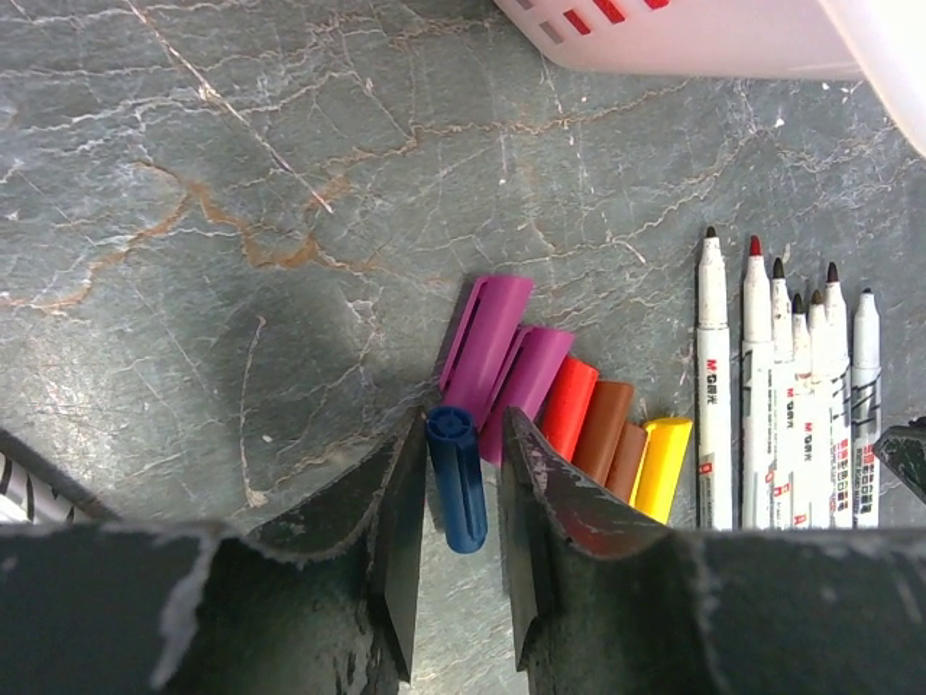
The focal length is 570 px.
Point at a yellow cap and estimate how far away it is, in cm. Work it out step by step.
Pixel: (670, 433)
Edge pixels: (642, 462), (678, 472)
Apparent size = sqrt((678 - 642)^2 + (472 - 462)^2) = 37 px
Physical size ≈ 1.2 cm
Distance = focal length * physical size / apparent size = 570 * 1.2 / 37 = 18.5 cm
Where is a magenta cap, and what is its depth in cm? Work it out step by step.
Pixel: (538, 351)
Edge pixels: (485, 457), (549, 329)
Apparent size = sqrt((549 - 485)^2 + (457 - 329)^2) = 143 px
Physical size ≈ 3.9 cm
Distance = focal length * physical size / apparent size = 570 * 3.9 / 143 = 15.5 cm
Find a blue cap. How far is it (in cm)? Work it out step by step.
Pixel: (452, 427)
Edge pixels: (437, 483), (480, 475)
Apparent size = sqrt((480 - 437)^2 + (483 - 475)^2) = 44 px
Physical size ≈ 1.1 cm
Distance = focal length * physical size / apparent size = 570 * 1.1 / 44 = 14.2 cm
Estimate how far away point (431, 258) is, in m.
0.147
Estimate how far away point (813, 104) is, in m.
0.197
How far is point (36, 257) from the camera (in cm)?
11.3
